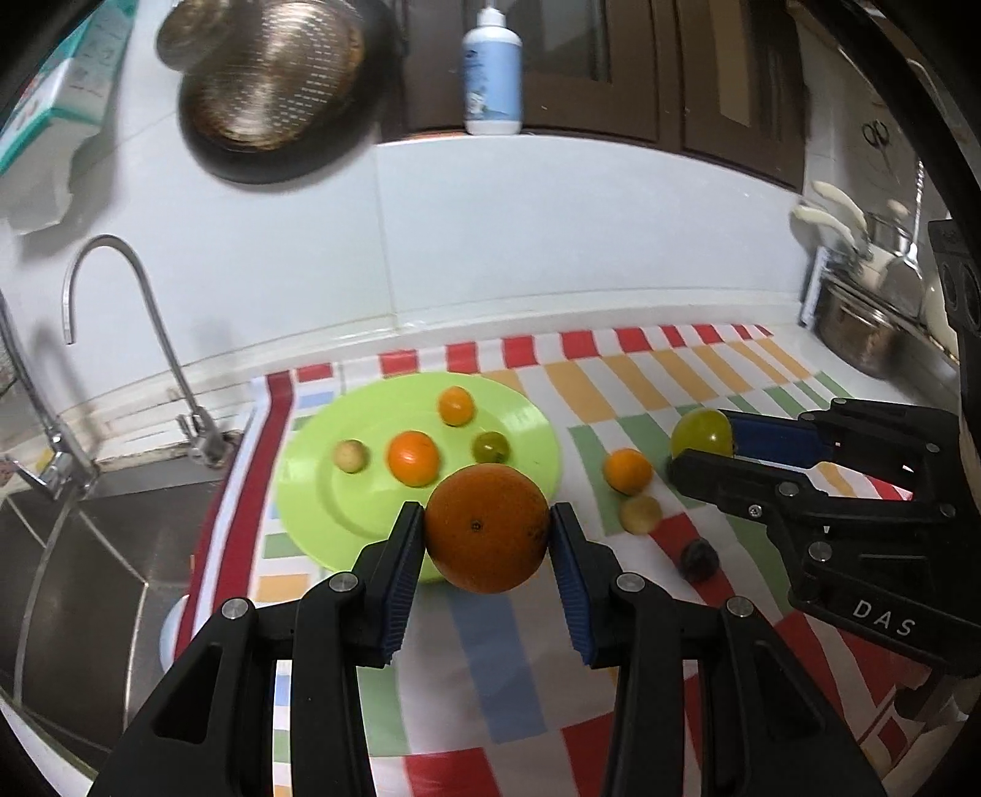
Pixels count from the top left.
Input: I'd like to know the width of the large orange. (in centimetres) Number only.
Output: 3.7
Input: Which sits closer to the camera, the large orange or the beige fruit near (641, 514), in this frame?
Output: large orange
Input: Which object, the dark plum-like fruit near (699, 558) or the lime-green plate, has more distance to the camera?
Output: lime-green plate
